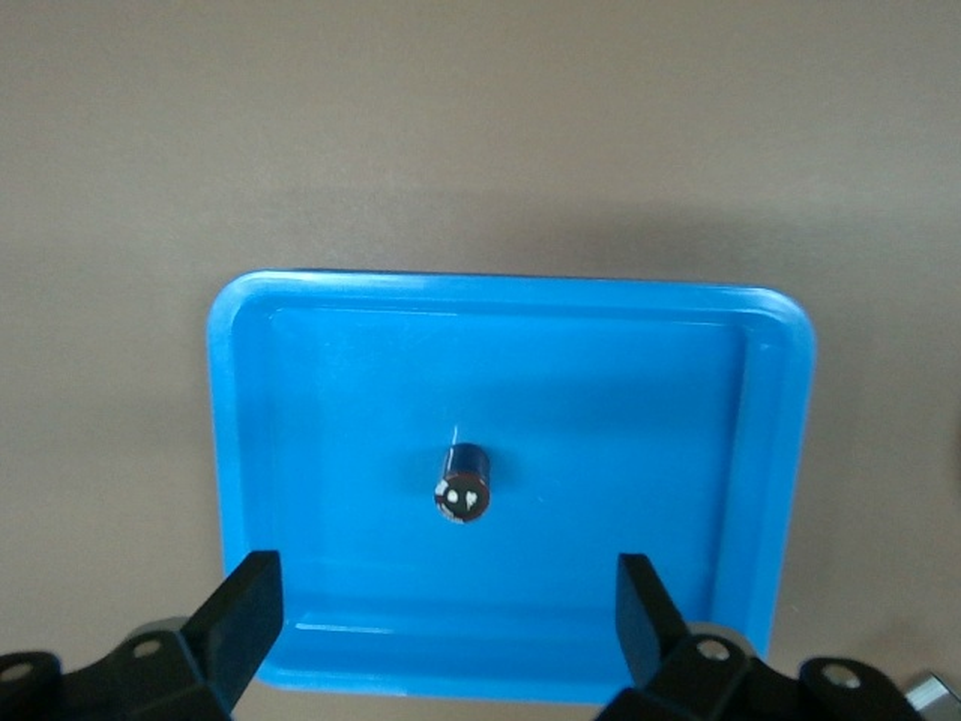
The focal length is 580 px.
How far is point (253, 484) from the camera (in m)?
0.351
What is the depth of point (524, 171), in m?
0.327
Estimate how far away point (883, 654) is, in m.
0.393
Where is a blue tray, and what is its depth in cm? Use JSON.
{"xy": [632, 409], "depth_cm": 35.5}
